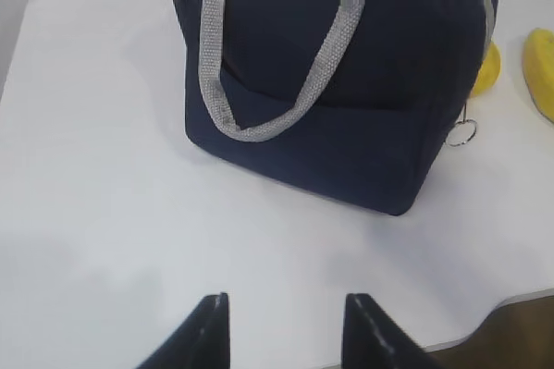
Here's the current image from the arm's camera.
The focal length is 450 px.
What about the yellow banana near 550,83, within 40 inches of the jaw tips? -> Yes.
